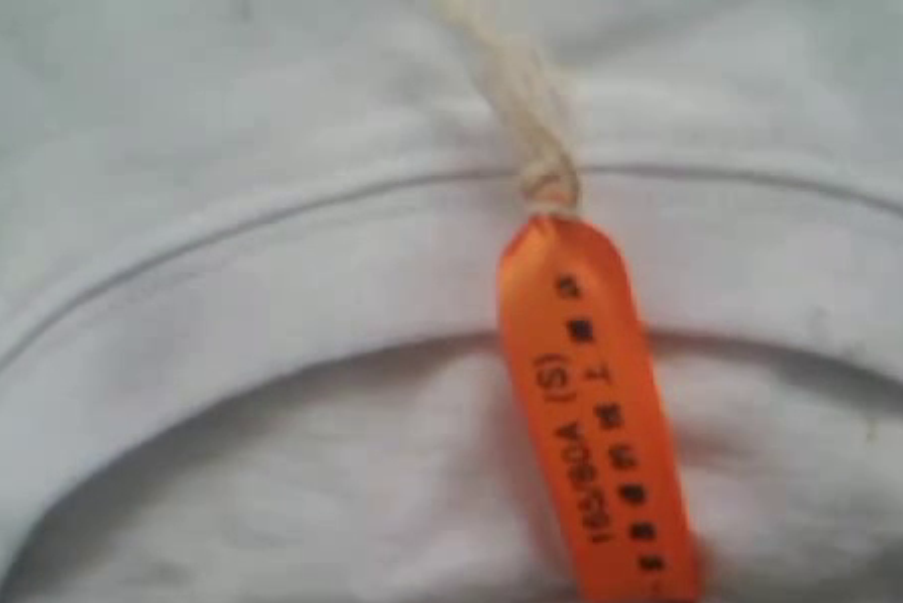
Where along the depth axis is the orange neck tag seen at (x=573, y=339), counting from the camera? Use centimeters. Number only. 11
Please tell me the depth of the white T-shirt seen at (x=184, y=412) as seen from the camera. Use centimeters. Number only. 12
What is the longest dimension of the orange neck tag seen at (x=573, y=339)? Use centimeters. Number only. 5
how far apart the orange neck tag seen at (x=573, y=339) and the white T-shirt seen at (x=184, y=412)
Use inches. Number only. 2
